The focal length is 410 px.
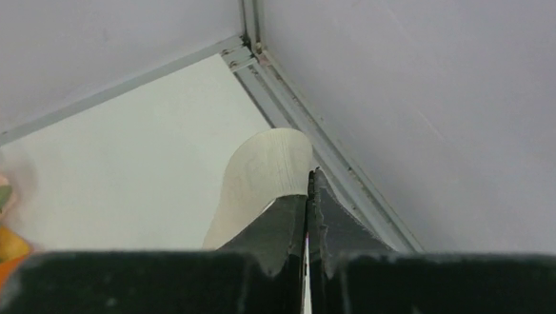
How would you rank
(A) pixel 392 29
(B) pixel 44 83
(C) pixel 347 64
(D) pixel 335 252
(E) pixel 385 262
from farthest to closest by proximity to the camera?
1. (B) pixel 44 83
2. (C) pixel 347 64
3. (A) pixel 392 29
4. (D) pixel 335 252
5. (E) pixel 385 262

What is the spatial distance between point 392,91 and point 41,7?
1.393ft

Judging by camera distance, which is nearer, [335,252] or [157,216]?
[335,252]

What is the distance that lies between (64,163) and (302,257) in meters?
0.579

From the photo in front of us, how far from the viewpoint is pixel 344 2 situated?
0.417m

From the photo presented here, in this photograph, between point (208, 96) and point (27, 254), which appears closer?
point (27, 254)

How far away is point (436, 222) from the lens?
18.42 inches

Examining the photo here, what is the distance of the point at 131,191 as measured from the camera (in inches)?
21.86

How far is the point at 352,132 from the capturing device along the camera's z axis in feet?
1.817

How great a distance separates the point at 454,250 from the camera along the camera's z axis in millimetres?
463

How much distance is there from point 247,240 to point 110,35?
57.2 centimetres

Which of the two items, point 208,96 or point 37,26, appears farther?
point 208,96

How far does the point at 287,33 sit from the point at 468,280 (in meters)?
0.588

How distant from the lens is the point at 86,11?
0.533 metres

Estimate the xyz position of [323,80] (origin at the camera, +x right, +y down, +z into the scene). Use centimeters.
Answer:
(6.3, -10.5, 55.6)

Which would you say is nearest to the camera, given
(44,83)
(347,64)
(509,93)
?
(509,93)

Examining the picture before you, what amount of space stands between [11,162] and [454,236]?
1.890ft

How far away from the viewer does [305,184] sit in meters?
0.126

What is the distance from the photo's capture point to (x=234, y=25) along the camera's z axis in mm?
679

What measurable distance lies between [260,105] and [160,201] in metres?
0.200

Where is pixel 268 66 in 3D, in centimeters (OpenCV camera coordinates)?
(-1.3, -15.0, 67.3)

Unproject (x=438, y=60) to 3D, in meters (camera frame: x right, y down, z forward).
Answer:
(0.136, -0.081, 0.332)

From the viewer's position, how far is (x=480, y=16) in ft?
0.892
